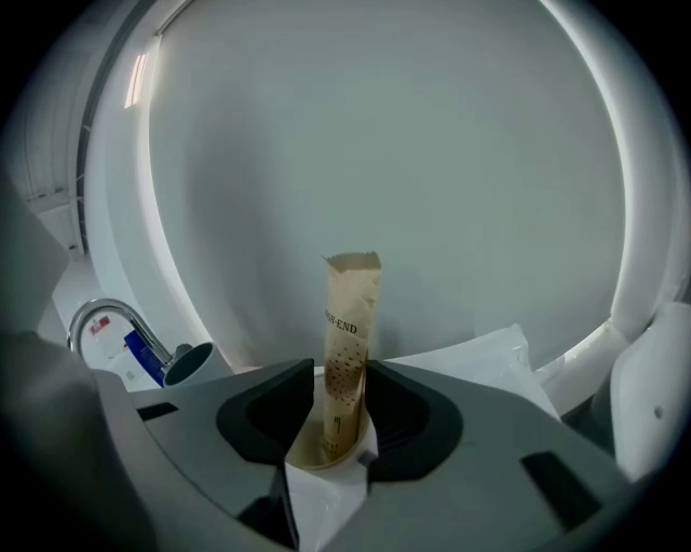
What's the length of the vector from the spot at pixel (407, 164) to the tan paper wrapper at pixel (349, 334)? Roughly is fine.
24 cm
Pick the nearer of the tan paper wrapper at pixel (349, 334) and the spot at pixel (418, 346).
The tan paper wrapper at pixel (349, 334)
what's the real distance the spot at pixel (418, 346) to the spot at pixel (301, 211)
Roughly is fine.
35 cm
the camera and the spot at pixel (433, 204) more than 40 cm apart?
No
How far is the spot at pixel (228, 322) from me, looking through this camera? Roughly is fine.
40 cm
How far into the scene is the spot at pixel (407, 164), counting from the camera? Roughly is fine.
20 cm
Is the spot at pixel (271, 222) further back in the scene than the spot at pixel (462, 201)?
Yes
